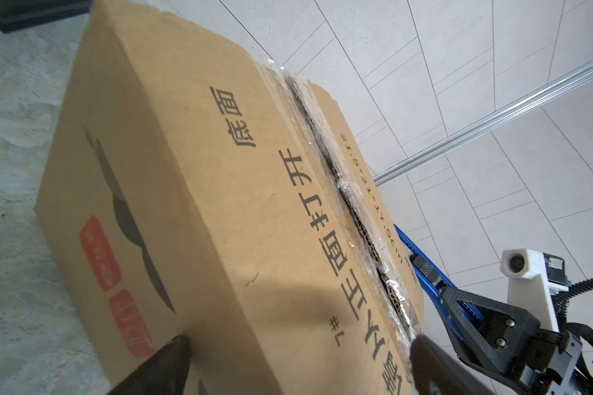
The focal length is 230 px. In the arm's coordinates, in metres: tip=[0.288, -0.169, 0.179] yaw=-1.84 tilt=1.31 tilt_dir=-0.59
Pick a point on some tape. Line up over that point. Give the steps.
Tape: pixel (340, 181)
Going straight down, the gripper lands at: (297, 348)
Offset right in the image: about 0.027 m
Offset up in the image: about 0.104 m
Image right, in the arm's axes = (cos(yaw), sin(yaw)) = (cos(-1.84), sin(-1.84)) = (-0.266, -0.964)
Image up, in the arm's axes = (-sin(yaw), cos(yaw)) = (0.964, -0.266)
Move = offset right * image right + offset up * image up = 0.027 * (-0.266, -0.964) + 0.104 * (0.964, -0.266) = (0.093, -0.054) m
Target = tip + move = (0.288, -0.169) + (0.093, -0.054) = (0.381, -0.223) m
Distance to move = sqrt(0.093^2 + (-0.054)^2) = 0.108 m
Lined up already (within 0.02 m)? 0.108 >= 0.02, so no
